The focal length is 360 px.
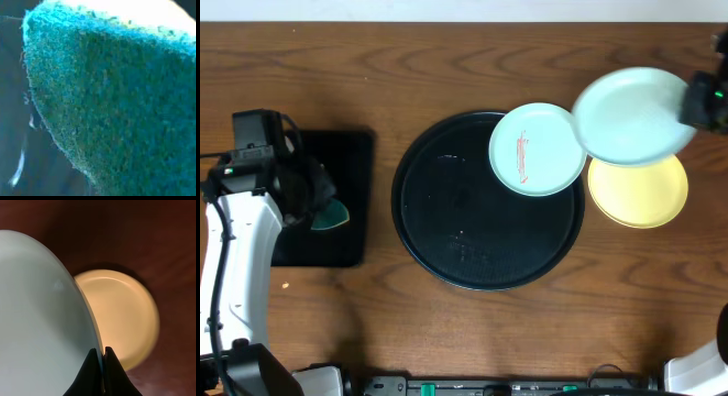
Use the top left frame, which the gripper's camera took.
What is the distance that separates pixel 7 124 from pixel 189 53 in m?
0.170

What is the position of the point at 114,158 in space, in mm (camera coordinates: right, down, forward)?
(3, 11, 68)

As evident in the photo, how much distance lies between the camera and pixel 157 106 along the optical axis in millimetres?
62

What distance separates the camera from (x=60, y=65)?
67 mm

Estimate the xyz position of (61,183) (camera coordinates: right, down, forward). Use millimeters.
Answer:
(-21, 51, 222)

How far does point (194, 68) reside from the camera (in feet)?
0.192

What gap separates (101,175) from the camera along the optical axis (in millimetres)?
70

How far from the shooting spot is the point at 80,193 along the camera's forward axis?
0.225 m

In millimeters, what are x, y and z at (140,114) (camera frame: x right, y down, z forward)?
(8, 3, 63)

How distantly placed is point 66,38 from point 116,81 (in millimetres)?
12

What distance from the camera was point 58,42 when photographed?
0.214ft

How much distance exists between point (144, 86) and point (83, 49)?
0.012 metres

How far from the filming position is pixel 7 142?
215 mm

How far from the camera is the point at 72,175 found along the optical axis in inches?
8.74

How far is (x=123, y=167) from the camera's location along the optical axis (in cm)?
6.8
